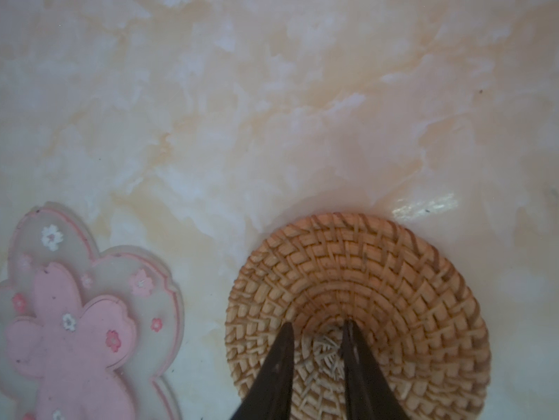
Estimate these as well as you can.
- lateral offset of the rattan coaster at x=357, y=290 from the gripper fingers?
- 1.6 cm to the right
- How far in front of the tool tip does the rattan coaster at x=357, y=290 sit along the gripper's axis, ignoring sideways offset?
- 0.6 cm
